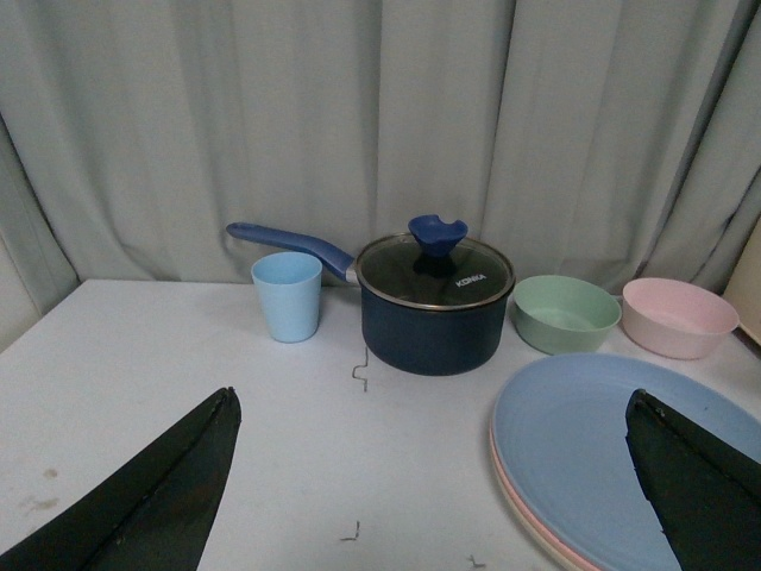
- Figure out the three-component gripper-frame offset to the light blue plate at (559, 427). Answer in meters.
- right: 0.153 meters; down: 0.249 meters; forward: 0.230 meters
- Need the left-right offset of the light blue cup wrt the fingertips. Answer in meters.
- left: 0.115 meters
- Teleop check — nudging the hand 0.5 meters forward, would it still be short of the light blue cup?
- no
